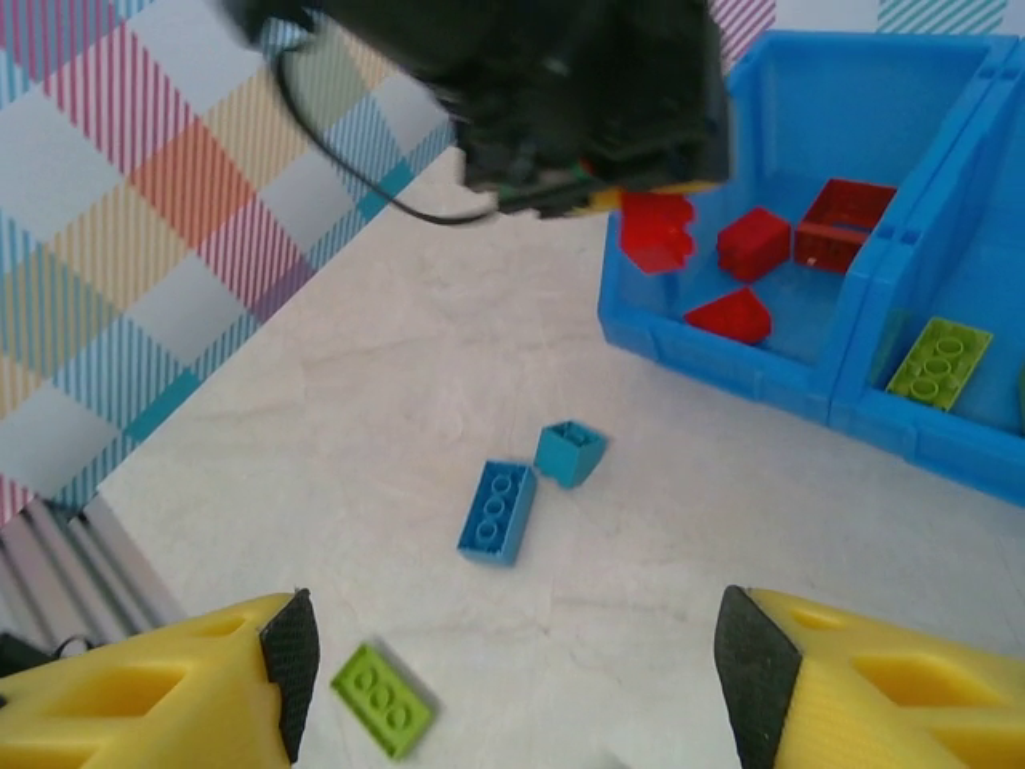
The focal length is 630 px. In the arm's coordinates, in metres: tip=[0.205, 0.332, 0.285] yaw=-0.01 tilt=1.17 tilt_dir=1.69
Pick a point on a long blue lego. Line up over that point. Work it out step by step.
Long blue lego: at (503, 500)
Going straight down, the gripper lands: below the picture
Offset right in the picture ~ -0.084 m
Offset up in the picture ~ 0.168 m
Picture right, in the arm's axes = (cos(yaw), sin(yaw)) = (cos(-0.01), sin(-0.01)) = (1.000, -0.010)
Picture up, in the arm's axes = (-sin(yaw), cos(yaw)) = (0.010, 1.000)
Move = offset right * picture right + offset up * picture up = -0.084 * (1.000, -0.010) + 0.168 * (0.010, 1.000) = (-0.082, 0.169) m
Goal = tip + move = (0.205, 0.332) + (-0.082, 0.169) = (0.123, 0.501) m
Length of the move = sqrt((-0.082)**2 + 0.169**2) = 0.188 m
Already lined up (within 0.02 m)? 0.188 >= 0.02, so no
